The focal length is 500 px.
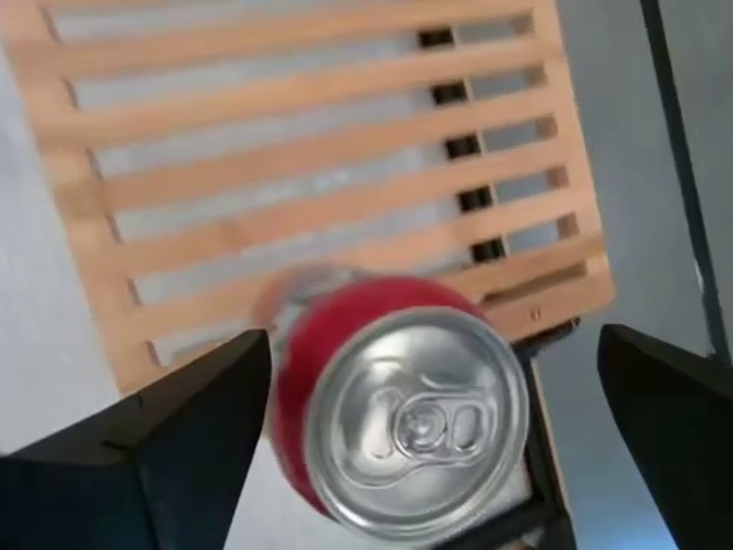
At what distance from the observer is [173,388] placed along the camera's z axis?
0.076 m

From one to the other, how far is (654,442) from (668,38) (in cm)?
175.4

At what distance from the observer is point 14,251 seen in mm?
343

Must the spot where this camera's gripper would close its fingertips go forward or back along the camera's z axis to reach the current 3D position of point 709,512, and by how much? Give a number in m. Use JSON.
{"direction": "back", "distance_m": 0.038}

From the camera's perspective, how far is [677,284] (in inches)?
56.89

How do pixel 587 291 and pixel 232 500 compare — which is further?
pixel 587 291

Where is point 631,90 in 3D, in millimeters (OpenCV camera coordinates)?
(768, -533, 1393)

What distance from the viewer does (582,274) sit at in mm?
272

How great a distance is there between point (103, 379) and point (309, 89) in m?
0.264

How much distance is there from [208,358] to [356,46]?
18.9 centimetres

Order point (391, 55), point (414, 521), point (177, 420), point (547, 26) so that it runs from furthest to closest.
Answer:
point (547, 26) → point (391, 55) → point (414, 521) → point (177, 420)

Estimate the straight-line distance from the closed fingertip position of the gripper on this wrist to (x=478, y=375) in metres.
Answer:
0.014

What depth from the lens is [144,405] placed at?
7.0 cm

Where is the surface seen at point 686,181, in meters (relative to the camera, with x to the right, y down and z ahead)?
(0.972, -0.285, 1.452)

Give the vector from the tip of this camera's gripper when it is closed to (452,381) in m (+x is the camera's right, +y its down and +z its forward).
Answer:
(0.005, 0.006, 0.005)

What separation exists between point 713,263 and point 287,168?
168.5 cm

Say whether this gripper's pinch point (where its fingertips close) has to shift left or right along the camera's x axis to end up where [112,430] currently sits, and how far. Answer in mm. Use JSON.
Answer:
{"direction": "left", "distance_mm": 47}

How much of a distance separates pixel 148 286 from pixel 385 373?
14.2cm

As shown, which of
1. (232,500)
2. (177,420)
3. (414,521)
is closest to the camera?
(177,420)

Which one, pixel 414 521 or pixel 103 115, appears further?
pixel 103 115

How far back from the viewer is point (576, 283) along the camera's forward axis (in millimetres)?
270

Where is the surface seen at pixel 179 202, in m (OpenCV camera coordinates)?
(-0.079, -0.031, 0.214)

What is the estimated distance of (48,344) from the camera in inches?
13.79

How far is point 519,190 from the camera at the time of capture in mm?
258

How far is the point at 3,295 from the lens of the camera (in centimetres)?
34.2

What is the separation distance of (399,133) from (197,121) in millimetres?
92

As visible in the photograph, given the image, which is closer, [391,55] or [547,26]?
[391,55]
